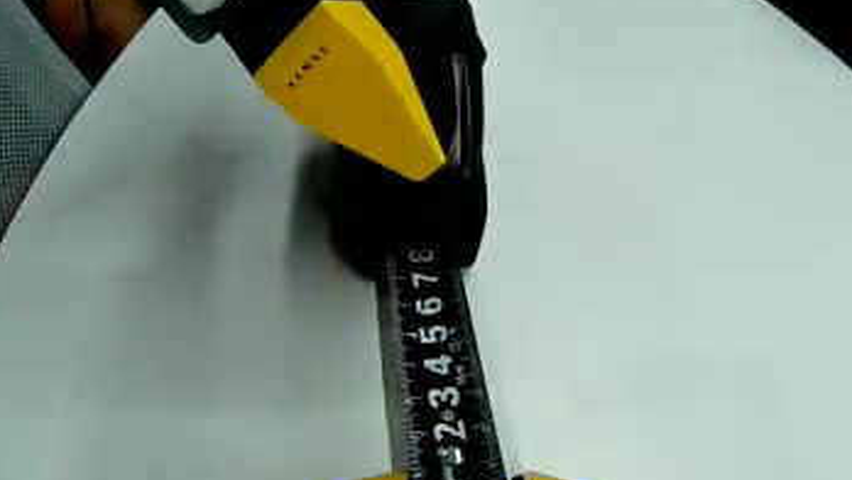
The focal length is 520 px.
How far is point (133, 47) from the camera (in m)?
0.313
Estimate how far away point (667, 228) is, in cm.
19.2
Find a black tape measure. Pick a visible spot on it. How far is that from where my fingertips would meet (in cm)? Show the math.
Where the fingertips would meet: at (481, 455), depth ≈ 12.5 cm
Black tape measure: at (441, 410), depth ≈ 12.2 cm
Ahead = object depth - fingertip depth = 12.2 - 12.5 = -0.3 cm
Right of the fingertips ≈ -1.0 cm
Down from the fingertips ≈ -1.4 cm
Distance = √(ahead² + right² + down²) = √((-0.3)² + (-1.0)² + (-1.4)²) = 1.7 cm
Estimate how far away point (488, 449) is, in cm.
11.5
